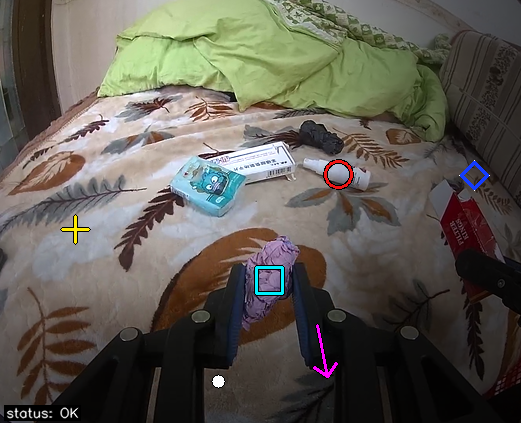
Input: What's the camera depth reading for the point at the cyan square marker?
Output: 10.5 cm, roughly.
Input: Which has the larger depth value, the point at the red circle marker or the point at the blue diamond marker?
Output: The point at the blue diamond marker is further away.
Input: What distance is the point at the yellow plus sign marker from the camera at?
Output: 20.7 cm, roughly.
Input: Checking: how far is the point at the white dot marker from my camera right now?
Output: Maybe 13.1 cm.
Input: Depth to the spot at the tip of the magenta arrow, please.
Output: I'd say 13.6 cm.
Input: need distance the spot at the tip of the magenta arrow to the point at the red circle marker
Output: roughly 25.6 cm
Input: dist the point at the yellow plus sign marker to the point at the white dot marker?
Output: Looks like 21.4 cm.
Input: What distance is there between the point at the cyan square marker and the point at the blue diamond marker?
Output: The distance is about 64.1 cm.
